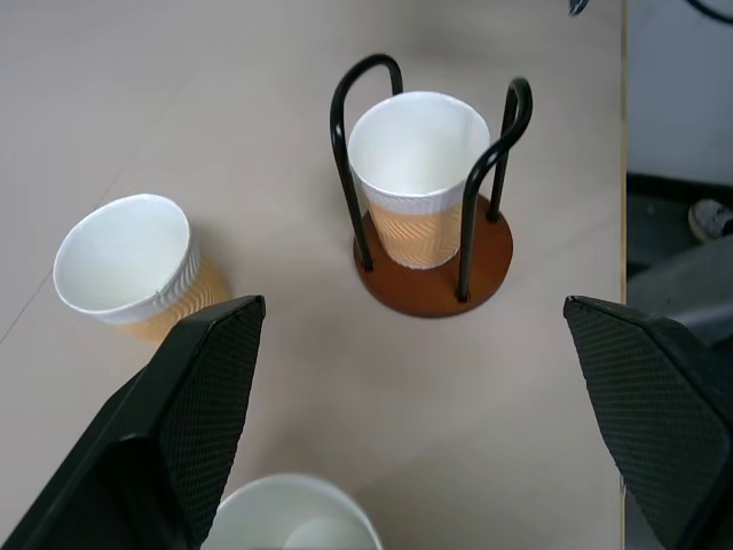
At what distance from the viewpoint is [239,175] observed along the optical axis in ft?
1.211

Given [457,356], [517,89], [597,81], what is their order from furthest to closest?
[597,81] > [457,356] > [517,89]

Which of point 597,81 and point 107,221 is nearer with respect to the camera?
point 107,221

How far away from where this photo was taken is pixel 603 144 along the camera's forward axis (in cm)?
33.3

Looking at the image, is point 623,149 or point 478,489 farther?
point 623,149

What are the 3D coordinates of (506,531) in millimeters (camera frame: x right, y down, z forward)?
(71, 129, 228)

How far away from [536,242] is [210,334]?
266 millimetres

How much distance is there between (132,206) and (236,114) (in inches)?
7.79

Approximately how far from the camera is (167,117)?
419mm

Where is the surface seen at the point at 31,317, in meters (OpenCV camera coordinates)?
(-0.253, 0.030, 0.335)

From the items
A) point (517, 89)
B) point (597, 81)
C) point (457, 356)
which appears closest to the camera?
point (517, 89)

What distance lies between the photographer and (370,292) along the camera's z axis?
0.299 meters

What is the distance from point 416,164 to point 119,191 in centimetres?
26.9

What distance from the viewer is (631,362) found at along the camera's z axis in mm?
78

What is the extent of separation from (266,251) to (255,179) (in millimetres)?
72

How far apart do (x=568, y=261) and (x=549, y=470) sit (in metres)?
0.129

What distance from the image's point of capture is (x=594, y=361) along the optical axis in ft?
0.302

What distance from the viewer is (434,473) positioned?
24.3cm

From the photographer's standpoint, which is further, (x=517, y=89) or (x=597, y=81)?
(x=597, y=81)

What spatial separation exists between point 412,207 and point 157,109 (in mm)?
327

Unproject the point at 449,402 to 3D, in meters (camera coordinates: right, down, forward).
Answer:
(0.047, 0.072, 0.259)

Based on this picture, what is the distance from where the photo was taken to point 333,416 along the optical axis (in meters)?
0.264

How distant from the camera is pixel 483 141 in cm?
23.0
